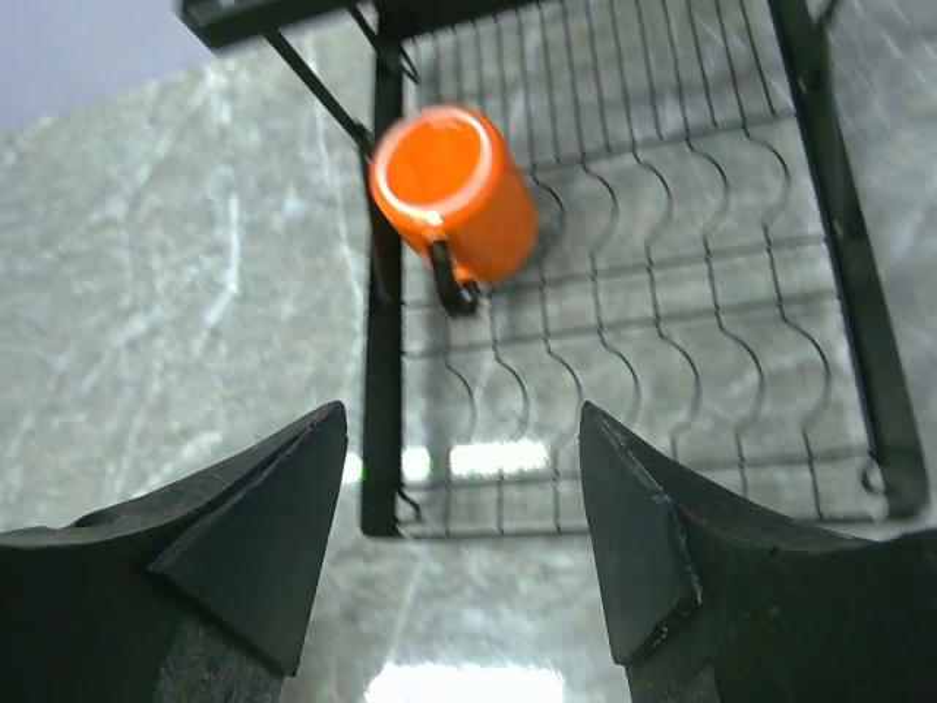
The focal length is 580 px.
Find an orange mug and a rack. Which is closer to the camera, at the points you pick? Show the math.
Orange mug: at (447, 183), depth ≈ 33.4 cm
Rack: at (697, 292), depth ≈ 37.6 cm
Depths: 33.4 < 37.6
Closer to the camera: orange mug
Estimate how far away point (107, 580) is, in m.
0.057
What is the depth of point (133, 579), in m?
0.061
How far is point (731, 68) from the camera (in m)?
0.408
